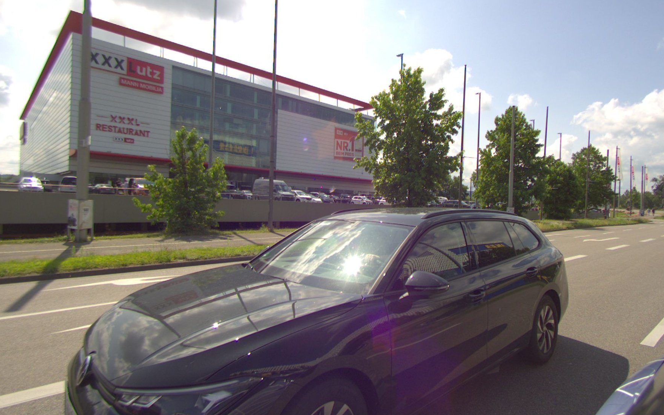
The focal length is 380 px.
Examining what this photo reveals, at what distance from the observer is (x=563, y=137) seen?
209 feet

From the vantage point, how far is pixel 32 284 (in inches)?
270

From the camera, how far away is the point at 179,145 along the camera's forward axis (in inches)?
609

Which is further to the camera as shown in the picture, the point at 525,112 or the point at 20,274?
the point at 525,112

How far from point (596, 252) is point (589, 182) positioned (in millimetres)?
45005

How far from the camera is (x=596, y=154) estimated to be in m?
52.3

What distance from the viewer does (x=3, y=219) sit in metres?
14.7

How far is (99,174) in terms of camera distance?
206ft

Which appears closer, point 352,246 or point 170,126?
point 352,246

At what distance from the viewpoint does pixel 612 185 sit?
5967 centimetres

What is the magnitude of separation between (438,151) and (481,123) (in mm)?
24395

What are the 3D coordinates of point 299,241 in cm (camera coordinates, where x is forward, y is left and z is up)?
(356, 31, -31)

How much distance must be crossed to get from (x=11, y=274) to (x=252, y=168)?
70.0 m

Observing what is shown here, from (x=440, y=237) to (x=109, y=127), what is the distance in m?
72.5

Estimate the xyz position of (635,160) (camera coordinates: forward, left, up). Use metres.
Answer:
(72.28, -57.78, 8.51)

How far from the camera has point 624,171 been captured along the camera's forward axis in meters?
61.1

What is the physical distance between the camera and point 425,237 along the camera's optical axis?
3.18 m

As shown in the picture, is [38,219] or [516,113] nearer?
[38,219]

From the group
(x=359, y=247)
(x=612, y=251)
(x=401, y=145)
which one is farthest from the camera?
(x=401, y=145)

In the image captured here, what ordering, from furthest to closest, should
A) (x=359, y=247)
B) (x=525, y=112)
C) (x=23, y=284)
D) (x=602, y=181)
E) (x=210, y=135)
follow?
(x=602, y=181) > (x=525, y=112) > (x=210, y=135) > (x=23, y=284) > (x=359, y=247)

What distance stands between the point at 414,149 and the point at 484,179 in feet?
50.6

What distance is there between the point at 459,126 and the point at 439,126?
1.27 m

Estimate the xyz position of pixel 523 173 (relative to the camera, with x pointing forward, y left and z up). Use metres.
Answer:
(34.38, -17.43, 2.98)
